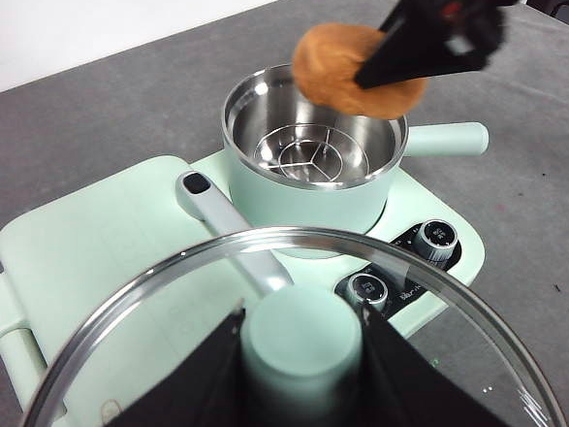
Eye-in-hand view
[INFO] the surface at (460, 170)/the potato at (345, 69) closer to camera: the potato at (345, 69)
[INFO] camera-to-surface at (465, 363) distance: 38 centimetres
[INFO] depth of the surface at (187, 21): 71 centimetres
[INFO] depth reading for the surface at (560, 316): 41 centimetres
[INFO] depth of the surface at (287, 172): 40 centimetres
